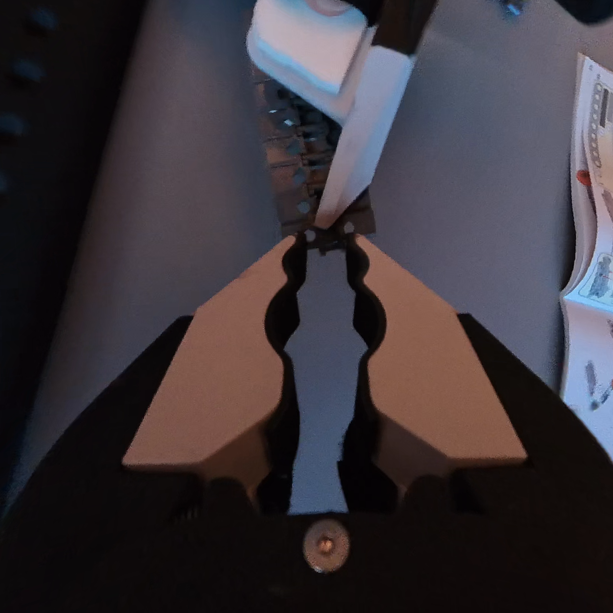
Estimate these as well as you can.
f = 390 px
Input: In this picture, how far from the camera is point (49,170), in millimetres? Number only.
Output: 148
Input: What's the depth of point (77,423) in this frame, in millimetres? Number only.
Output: 75
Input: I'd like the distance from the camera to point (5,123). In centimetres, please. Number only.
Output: 14.3
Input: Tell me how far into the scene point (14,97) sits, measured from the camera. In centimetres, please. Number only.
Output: 14.3
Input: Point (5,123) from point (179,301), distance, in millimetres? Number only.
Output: 89
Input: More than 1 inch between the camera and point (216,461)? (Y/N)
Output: Y.
